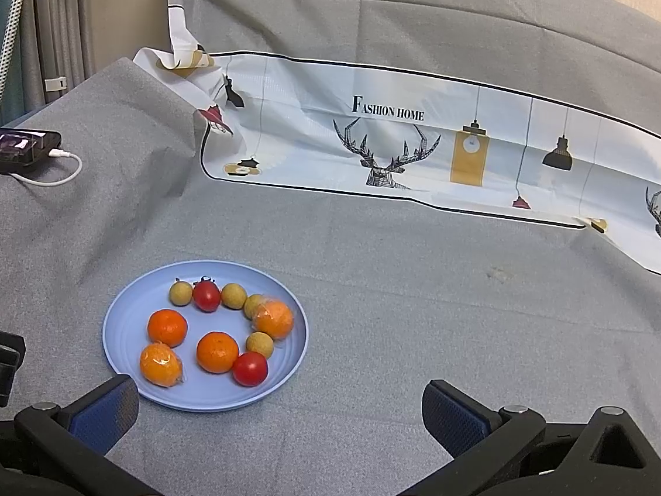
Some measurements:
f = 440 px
To slide the light blue plate at (202,391) away from the centre of the photo, which side of it should I push, left or right? right
Which way would you flick the black phone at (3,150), right or left from the camera's view, to widen its gap to the orange at (218,348)? left
Cutting away the image from the bottom up, is the orange at (218,348) gone before the black phone? yes
Spin the picture half a turn in its own plane. Which side of the black phone is the orange at (218,348) on then, left or right? left
